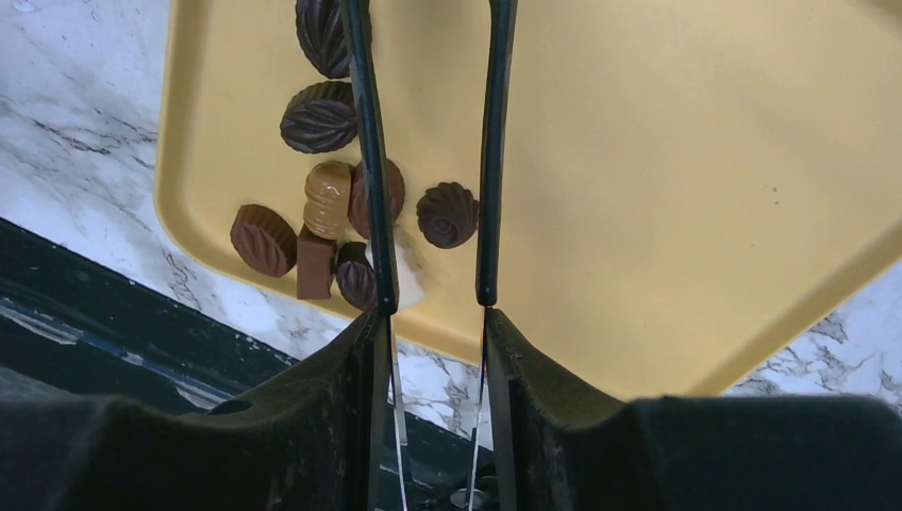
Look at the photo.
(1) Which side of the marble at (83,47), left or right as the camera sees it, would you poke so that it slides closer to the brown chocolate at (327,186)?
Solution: left
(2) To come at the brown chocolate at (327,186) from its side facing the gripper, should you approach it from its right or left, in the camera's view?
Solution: right
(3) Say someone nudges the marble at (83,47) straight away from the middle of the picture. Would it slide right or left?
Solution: left
